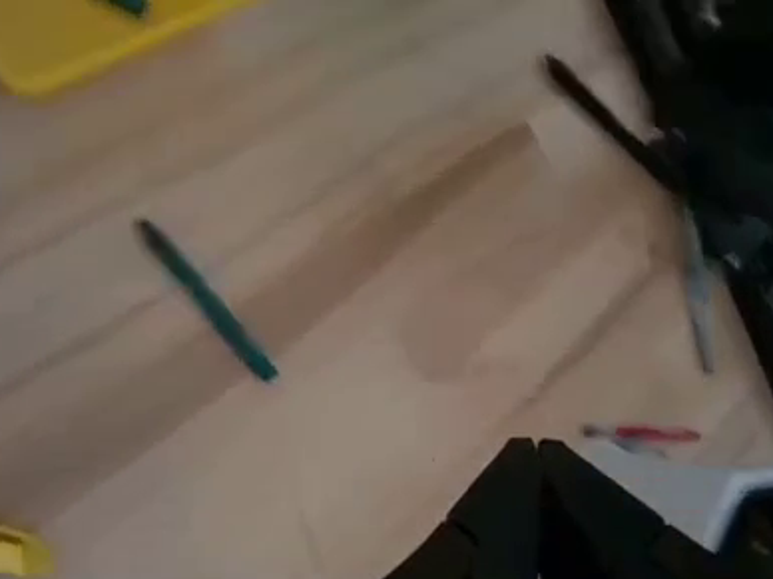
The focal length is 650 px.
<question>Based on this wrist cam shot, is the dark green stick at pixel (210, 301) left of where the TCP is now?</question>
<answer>Yes.</answer>
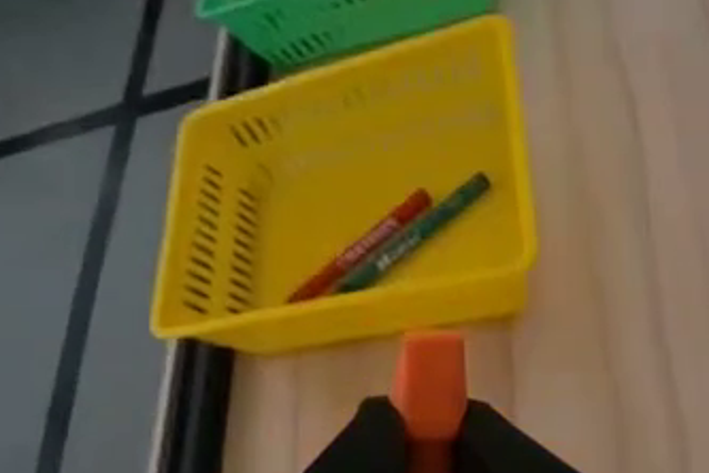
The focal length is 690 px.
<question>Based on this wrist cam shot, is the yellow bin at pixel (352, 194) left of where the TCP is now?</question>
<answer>Yes.</answer>
